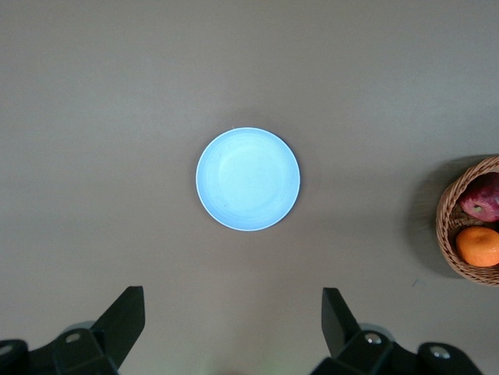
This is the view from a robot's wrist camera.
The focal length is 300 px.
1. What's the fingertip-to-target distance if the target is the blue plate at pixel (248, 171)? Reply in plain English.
Straight-line range from the fingertips to the blue plate at pixel (248, 171): 44.2 centimeters.
